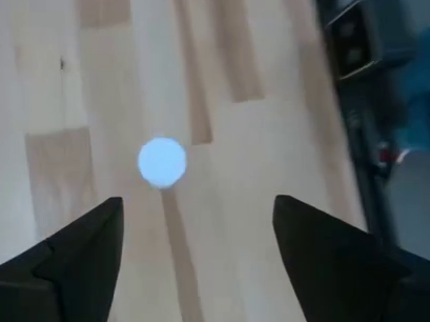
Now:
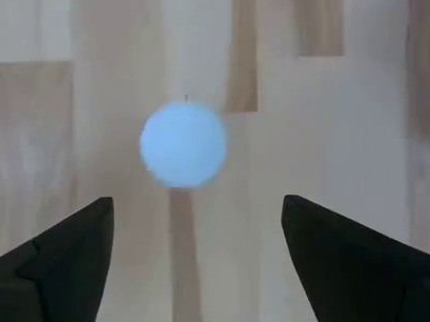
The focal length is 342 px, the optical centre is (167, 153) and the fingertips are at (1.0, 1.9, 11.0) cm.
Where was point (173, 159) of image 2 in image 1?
[158, 169]
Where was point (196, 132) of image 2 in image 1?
[168, 152]
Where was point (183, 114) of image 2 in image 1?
[161, 142]
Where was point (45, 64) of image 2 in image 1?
[71, 131]
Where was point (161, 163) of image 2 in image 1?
[151, 173]
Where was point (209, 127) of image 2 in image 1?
[179, 150]
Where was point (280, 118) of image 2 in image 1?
[229, 144]
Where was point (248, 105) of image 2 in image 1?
[206, 138]
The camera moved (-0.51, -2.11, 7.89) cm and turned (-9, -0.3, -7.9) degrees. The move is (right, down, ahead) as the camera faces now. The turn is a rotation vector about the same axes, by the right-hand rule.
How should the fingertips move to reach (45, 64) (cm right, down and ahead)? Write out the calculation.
Match in image 1: (71, 131)
Lens distortion: small
With the camera's turn undone = (71, 131) rotated by (9, 0.3, 7.9) degrees = (78, 63)
Parallax in x = 78 - 45 = 33 px
Pixels from centre = 78 - 167 = -89 px
Depth = (focal length · move right - pixels from centre · move ahead) / parallax = (342 · (-0.51) - (-89) · 7.89) / 33 = (-174.42 - (-702.21)) / 33 = 527.79 / 33 = 16.0 cm
Right of the camera = (x - centre x) · depth / focal length = (45 - 167) · 16.0 / 342 = -5.7 cm
Down from the camera = (y - centre y) · depth / focal length = (64 - 153) · 16.0 / 342 = -4.2 cm
From the fingertips = (right, down, depth) - fingertips = (-5.7, -4.2, 16.0) - (1.0, 1.9, 11.0) = (-6.7, -6.1, 5.0) cm
Between the fingers? no
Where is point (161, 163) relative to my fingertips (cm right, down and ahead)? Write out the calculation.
Match in image 1: (151, 173)
Lens distortion: small
With the camera's turn undone = (151, 173) rotated by (9, 0.3, 7.9) degrees = (154, 117)
Parallax in y = 117 - 163 = -46 px
Pixels from centre = 117 - 153 = -36 px
Depth = (focal length · move down - pixels from centre · move ahead) / parallax = (342 · (-2.11) - (-36) · 7.89) / (-46) = (-721.62 - (-284.04)) / (-46) = -437.58 / (-46) = 9.5 cm
Right of the camera = (x - centre x) · depth / focal length = (161 - 167) · 9.5 / 342 = -0.2 cm
Down from the camera = (y - centre y) · depth / focal length = (163 - 153) · 9.5 / 342 = 0.3 cm
From the fingertips = (right, down, depth) - fingertips = (-0.2, 0.3, 9.5) - (1.0, 1.9, 11.0) = (-1.2, -1.6, -1.5) cm
Between the fingers? no
